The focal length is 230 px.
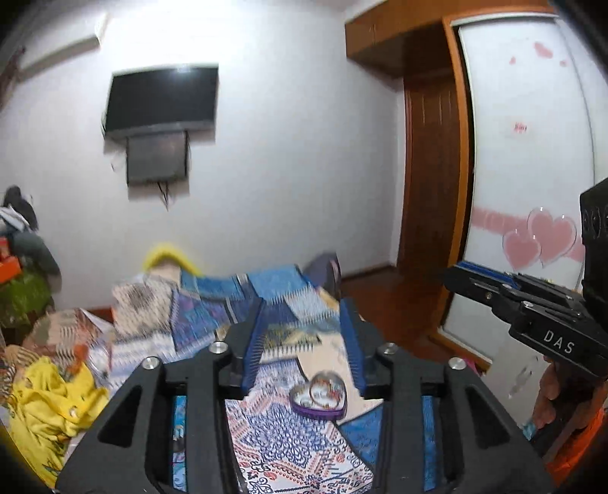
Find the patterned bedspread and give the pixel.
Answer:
(289,448)

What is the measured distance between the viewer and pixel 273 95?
1376mm

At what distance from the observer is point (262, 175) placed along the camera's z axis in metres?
1.507

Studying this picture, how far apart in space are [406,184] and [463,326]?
1451 mm

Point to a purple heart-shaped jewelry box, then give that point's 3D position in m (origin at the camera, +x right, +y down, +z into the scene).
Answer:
[318,400], at (0.024, 0.263, 0.333)

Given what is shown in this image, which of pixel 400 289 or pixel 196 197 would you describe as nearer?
pixel 196 197

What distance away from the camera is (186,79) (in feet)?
3.339

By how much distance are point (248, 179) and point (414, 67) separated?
1.752 metres

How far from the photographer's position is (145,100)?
36.85 inches

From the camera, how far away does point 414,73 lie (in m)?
1.571

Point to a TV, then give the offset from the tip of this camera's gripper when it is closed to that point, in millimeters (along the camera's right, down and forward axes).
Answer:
[162, 99], offset (-842, -897, 858)

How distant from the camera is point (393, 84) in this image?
1.819 meters

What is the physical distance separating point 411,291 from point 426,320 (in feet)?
1.570

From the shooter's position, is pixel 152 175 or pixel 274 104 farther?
pixel 274 104

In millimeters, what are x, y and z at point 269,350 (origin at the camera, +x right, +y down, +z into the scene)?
(-74, 223, 456)

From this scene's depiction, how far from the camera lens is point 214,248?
148.2 cm

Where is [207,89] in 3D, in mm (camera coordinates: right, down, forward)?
(-592, -949, 1107)

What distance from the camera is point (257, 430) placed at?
0.276 meters

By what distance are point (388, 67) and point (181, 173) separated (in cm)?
193.9

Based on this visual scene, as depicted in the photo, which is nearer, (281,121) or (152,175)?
(152,175)
